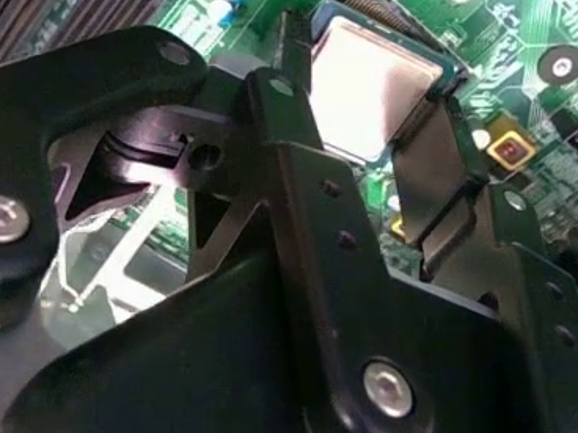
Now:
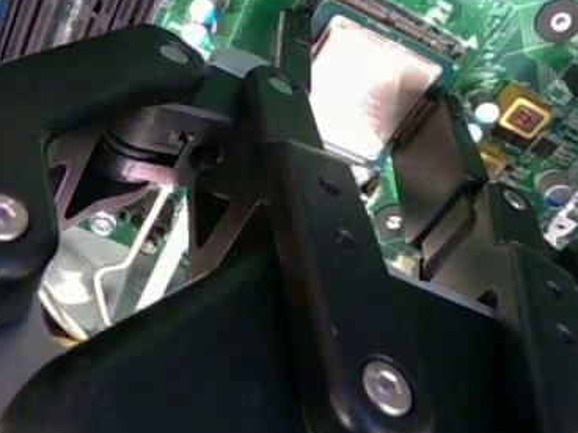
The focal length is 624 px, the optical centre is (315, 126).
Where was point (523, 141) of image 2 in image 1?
[502, 172]
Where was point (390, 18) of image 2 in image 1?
[409, 31]
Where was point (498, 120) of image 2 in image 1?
[487, 147]
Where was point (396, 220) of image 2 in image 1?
hidden
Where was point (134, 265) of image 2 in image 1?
[102, 230]
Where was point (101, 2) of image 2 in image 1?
out of view
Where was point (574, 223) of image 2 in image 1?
hidden
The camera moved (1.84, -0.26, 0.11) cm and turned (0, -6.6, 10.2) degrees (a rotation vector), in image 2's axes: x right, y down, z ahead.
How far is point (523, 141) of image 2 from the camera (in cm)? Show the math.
Same point in image 1: (502, 172)
Lens distortion: small
With the camera's turn undone = (502, 172) rotated by (0, 6.6, -10.2) degrees = (589, 132)
Shift in x = 589 - 523 = 66 px
Pixels from centre = 589 - 315 = 274 px
Depth = (focal length * move right - pixels from centre * move ahead) / shift = (624 * 1.84 - 274 * 0.11) / 66 = (1148.16 - 30.14) / 66 = 1118.02 / 66 = 16.9 cm
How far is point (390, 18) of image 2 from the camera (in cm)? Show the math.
Same point in image 1: (409, 31)
Lens distortion: small
With the camera's turn undone = (409, 31) rotated by (0, 6.6, -10.2) degrees = (465, 7)
Shift in x = 465 - 390 = 75 px
Pixels from centre = 465 - 315 = 150 px
Depth = (focal length * move right - pixels from centre * move ahead) / shift = (624 * 1.84 - 150 * 0.11) / 75 = (1148.16 - 16.5) / 75 = 1131.66 / 75 = 15.1 cm
